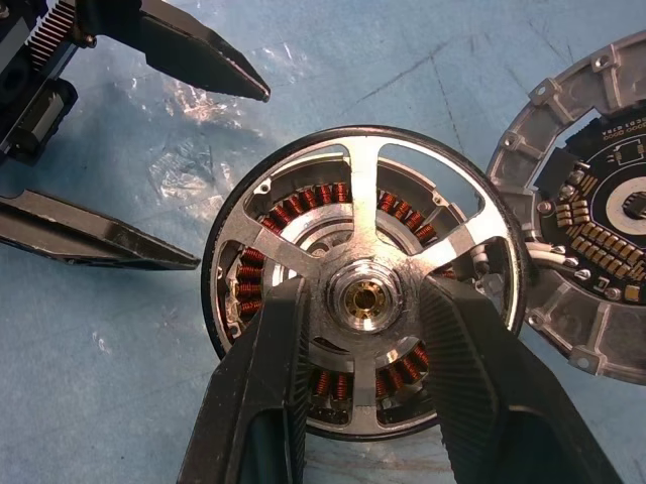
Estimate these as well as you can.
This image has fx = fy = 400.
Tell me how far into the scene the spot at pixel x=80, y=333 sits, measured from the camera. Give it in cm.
Depth: 15.4 centimetres.
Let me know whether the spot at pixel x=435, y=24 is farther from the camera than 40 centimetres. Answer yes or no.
No.
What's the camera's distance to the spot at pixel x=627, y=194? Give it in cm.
Close to 11.0 centimetres.
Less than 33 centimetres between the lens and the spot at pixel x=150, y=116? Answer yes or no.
Yes.
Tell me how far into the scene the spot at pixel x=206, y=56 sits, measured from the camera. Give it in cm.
It's roughly 14.9 centimetres from the lens.
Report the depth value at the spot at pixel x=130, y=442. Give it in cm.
Its depth is about 14.4 centimetres.
